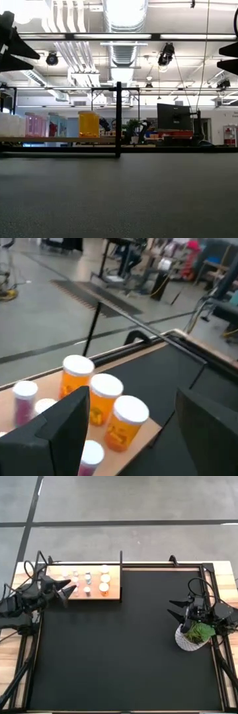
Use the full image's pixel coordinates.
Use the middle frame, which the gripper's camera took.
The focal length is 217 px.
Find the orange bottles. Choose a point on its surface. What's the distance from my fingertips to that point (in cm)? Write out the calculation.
Where the fingertips would meet: pixel (133, 395), depth ≈ 11.0 cm
Orange bottles: pixel (103, 399), depth ≈ 28.2 cm
Forward = object depth - fingertip depth = 28.2 - 11.0 = 17.2 cm
Right of the fingertips ≈ -2.4 cm
Down from the fingertips ≈ 3.5 cm
Straight-line distance = √(forward² + right² + down²) = √(17.2² + (-2.4)² + 3.5²) = 17.7 cm
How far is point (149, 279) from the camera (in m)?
4.519
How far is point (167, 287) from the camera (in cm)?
519.3
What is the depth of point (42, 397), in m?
0.329
